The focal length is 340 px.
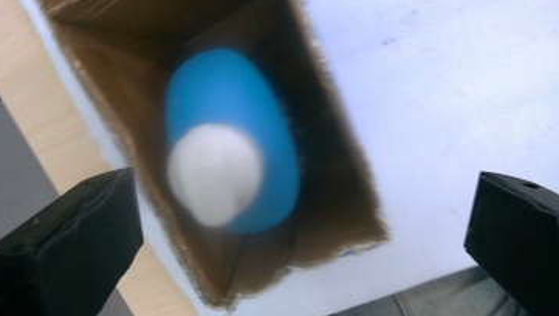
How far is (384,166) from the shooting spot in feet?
0.995

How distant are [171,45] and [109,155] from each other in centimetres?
14.0

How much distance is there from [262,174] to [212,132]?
0.079ft

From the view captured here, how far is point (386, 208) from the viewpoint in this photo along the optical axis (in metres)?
0.311

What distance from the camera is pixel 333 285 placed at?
0.333 meters

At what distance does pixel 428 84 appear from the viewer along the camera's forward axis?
286mm

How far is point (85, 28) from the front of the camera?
0.510ft

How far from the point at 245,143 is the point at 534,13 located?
284 mm

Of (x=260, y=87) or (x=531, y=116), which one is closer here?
(x=260, y=87)

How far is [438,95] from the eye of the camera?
0.941 feet

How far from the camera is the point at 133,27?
18.8cm

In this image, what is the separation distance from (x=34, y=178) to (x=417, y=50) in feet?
4.002

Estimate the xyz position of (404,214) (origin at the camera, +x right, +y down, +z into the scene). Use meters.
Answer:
(0.115, 0.052, 0.311)

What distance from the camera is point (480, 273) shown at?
1.520 feet

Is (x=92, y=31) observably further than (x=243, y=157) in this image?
Yes

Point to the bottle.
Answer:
(267, 129)

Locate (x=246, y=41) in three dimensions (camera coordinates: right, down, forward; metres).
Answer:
(-0.028, -0.099, 0.288)

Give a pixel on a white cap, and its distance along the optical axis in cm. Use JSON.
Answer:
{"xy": [214, 172], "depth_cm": 10.5}

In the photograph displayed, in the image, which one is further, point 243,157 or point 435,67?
point 435,67

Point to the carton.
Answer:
(329,138)
